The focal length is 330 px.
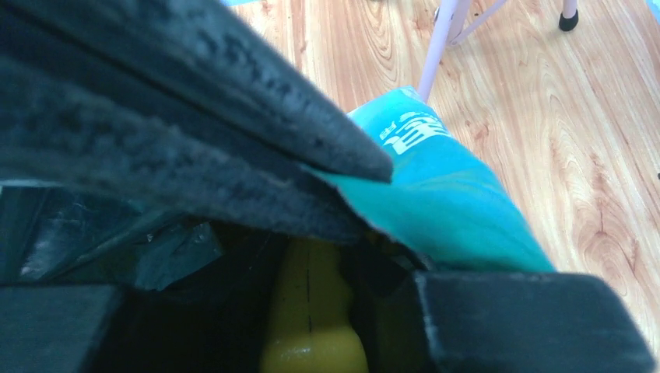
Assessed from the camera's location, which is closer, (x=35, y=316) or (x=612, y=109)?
(x=35, y=316)

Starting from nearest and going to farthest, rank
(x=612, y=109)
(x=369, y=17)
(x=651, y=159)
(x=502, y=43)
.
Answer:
(x=651, y=159), (x=612, y=109), (x=502, y=43), (x=369, y=17)

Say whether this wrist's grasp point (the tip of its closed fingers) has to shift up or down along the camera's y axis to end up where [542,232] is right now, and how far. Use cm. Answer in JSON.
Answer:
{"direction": "down", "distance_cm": 3.3}

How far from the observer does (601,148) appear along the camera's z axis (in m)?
0.372

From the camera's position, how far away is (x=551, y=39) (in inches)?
16.82

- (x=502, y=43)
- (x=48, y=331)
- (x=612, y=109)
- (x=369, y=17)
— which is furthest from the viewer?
(x=369, y=17)

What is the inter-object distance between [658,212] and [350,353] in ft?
1.423

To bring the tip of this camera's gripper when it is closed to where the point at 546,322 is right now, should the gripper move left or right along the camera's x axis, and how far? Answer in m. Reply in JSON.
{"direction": "right", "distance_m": 0.027}

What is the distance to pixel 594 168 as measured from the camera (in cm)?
36.5

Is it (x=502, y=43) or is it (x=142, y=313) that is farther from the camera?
(x=502, y=43)

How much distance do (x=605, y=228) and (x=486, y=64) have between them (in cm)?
23.5

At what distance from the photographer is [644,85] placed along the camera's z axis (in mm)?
389

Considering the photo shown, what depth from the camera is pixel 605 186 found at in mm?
358

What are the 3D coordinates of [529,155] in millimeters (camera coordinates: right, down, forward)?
(233, -34, 381)

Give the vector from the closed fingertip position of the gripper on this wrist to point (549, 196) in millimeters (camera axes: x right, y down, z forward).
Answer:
(249, -4, 213)

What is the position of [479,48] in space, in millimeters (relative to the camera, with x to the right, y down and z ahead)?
(202, -180, 438)

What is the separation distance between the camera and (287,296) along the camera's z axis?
0.274 ft

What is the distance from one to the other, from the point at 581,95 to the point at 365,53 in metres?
0.270

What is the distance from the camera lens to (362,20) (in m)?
0.482

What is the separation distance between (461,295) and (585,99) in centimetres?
48.0

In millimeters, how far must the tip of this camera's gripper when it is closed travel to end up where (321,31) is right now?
415

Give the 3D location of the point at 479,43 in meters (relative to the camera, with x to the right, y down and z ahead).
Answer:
(0.204, -0.188, 0.440)

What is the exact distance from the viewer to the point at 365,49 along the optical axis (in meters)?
0.464

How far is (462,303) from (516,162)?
405 millimetres

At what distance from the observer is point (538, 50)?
0.424m

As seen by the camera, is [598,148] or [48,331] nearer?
[48,331]

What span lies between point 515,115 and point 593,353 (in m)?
0.434
